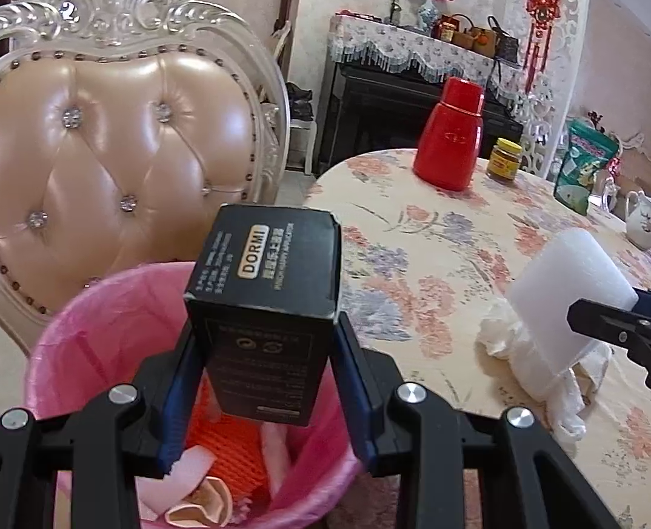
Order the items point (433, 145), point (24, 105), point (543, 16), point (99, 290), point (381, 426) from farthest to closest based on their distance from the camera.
point (543, 16), point (433, 145), point (24, 105), point (99, 290), point (381, 426)

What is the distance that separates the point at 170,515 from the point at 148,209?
0.366 m

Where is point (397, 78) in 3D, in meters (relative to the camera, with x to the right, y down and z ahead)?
(0.532, -1.255, 2.318)

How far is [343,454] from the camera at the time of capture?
20.6cm

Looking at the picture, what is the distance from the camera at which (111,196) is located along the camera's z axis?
1.307 feet

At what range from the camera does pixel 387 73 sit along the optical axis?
7.571 ft

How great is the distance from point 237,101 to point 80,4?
26.9 centimetres

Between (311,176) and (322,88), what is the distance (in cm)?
66.8

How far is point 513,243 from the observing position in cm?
61.5

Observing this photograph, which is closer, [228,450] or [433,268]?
[228,450]

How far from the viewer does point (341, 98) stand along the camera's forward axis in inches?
86.88

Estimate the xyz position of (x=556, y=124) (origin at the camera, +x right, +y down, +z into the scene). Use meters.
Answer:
(1.734, -0.952, 2.222)

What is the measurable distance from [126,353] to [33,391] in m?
0.143

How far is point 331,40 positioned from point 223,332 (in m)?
2.628

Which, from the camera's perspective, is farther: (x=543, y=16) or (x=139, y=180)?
(x=543, y=16)

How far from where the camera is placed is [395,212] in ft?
1.972

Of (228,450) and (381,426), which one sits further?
(228,450)

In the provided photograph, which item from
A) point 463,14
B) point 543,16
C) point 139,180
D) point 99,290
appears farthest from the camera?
point 463,14

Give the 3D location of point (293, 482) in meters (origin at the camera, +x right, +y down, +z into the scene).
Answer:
(-0.017, 0.157, 0.235)

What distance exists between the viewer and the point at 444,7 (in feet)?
7.645

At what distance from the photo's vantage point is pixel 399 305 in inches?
15.89

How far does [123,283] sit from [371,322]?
9.24 inches

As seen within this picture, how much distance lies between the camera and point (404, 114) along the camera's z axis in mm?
2375
